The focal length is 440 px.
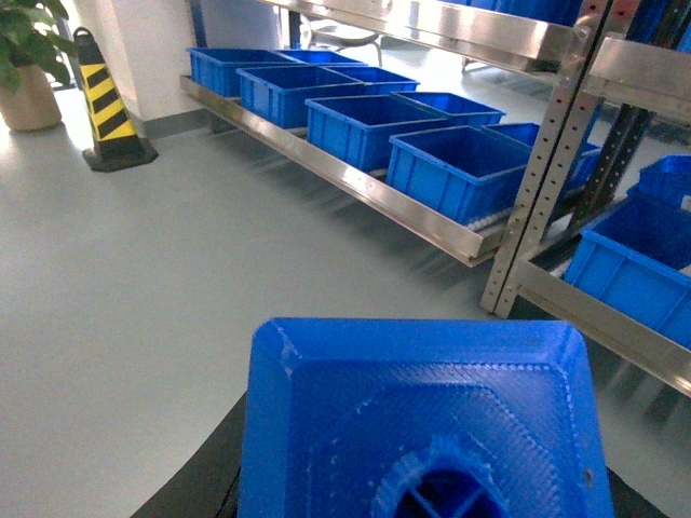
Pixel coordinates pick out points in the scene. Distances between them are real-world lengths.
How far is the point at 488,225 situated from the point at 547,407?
140.4 centimetres

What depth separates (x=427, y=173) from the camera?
1.373m

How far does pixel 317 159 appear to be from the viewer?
1693 millimetres

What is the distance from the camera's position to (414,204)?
141.3 cm

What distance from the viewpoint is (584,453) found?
65 millimetres

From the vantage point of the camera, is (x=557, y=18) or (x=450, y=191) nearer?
(x=557, y=18)

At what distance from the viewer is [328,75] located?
224.7 cm

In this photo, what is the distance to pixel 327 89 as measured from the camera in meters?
1.919

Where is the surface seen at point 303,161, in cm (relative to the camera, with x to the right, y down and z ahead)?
(-20.5, -44.3, 176.3)

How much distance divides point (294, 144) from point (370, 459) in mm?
1816

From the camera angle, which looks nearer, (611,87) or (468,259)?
(611,87)

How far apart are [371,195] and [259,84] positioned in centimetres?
77.6

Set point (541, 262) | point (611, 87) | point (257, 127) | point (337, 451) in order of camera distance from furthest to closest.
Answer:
1. point (257, 127)
2. point (541, 262)
3. point (611, 87)
4. point (337, 451)

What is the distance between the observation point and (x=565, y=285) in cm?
112.7

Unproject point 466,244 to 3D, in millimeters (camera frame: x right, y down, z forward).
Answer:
(339, -78, 1310)

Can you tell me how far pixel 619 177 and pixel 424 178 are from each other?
848 millimetres

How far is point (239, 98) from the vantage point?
2.099m

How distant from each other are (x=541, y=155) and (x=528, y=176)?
0.069 m

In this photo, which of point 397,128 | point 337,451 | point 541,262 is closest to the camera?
point 337,451

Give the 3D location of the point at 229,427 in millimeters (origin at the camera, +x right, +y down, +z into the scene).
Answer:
(-24, 30, 82)

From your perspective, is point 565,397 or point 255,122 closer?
point 565,397

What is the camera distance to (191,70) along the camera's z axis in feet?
7.432

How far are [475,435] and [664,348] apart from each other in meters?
1.179
